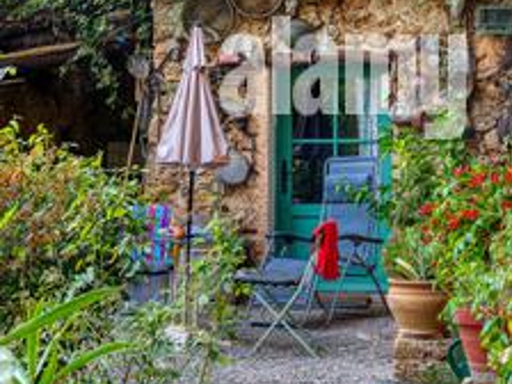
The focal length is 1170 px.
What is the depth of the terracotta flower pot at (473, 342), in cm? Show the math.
Opposite edges: (464, 307), (481, 377)
True size ≈ 28.5 cm
Size in pixels = sqrt((481 - 464)^2 + (377 - 307)^2) = 72 px
Distance from the camera = focal length * true size / size in pixels = 1170 * 28.5 / 72 = 463.1 cm
